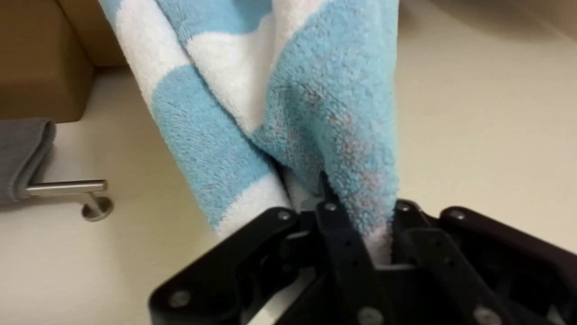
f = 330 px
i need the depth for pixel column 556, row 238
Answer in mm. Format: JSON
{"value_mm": 563}
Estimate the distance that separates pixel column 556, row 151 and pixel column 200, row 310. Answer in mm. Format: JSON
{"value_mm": 865}
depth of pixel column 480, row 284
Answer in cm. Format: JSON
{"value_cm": 7.8}
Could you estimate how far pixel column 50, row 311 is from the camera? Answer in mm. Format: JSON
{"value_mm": 474}
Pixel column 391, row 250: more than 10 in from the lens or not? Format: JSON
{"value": false}
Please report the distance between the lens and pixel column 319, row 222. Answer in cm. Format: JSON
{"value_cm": 11.4}
